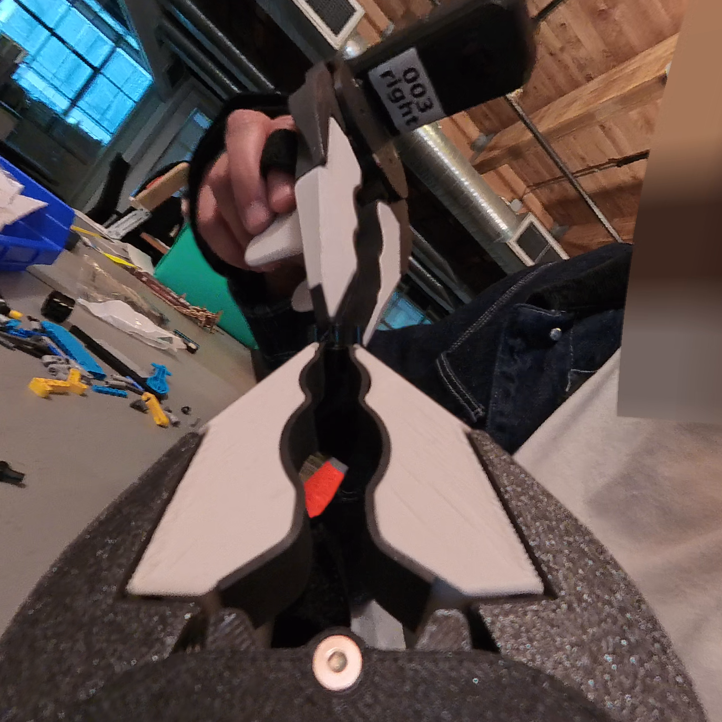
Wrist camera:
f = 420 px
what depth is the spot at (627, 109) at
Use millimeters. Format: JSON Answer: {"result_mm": 2802}
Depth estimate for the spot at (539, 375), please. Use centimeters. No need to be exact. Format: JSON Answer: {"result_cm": 30}
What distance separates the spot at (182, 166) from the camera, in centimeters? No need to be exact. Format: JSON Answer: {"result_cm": 145}
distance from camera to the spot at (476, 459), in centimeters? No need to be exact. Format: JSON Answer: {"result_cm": 9}
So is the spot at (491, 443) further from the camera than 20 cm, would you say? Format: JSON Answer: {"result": false}
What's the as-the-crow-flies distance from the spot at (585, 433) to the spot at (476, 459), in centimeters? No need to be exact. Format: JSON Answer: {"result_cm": 22}
